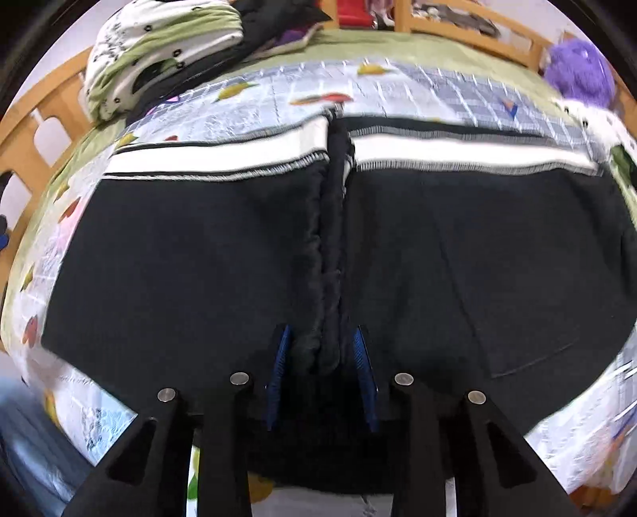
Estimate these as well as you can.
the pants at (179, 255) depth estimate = 15.9 cm
